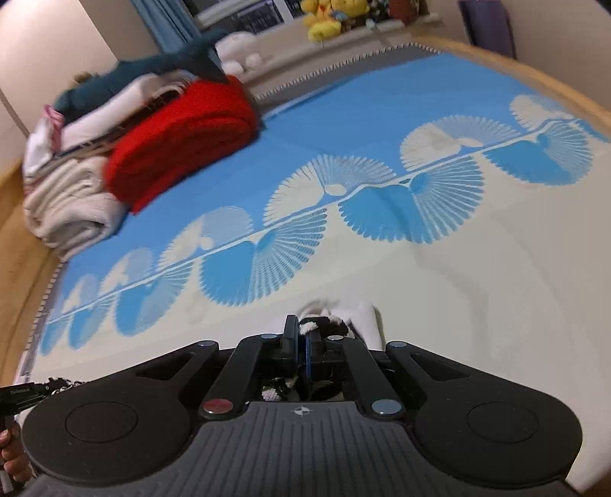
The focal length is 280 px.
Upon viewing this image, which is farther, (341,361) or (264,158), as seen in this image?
(264,158)

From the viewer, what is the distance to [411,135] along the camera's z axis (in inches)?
21.78

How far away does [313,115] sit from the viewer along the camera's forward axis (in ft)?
2.631

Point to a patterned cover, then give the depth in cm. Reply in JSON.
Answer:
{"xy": [382, 126], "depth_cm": 61.8}

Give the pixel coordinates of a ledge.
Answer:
(305,41)

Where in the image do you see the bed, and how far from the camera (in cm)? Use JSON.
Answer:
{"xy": [477, 306], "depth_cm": 28.7}

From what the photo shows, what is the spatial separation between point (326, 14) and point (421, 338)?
141.1 cm

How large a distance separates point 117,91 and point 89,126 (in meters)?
0.174

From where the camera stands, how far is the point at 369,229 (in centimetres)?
43.4

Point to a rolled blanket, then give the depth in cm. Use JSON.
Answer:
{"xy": [183, 141], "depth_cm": 77.8}

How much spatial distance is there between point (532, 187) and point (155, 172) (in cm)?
102.1

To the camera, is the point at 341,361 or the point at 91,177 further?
the point at 91,177

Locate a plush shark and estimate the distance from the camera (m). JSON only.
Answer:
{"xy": [160, 64], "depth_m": 0.779}

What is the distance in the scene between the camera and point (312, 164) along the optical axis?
2.036 ft

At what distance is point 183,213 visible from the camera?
74.2 cm

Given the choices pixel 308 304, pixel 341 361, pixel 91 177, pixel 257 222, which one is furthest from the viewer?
pixel 91 177

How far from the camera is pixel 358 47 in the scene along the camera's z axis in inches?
40.72

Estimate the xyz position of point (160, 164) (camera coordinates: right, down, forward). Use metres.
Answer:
(-0.485, -0.310, 0.820)

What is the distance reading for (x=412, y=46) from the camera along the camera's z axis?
39.25 inches

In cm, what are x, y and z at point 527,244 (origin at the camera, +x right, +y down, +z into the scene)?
(29.7, -1.8, 29.7)

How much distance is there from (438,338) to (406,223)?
19.2 cm

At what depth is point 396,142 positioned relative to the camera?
557mm
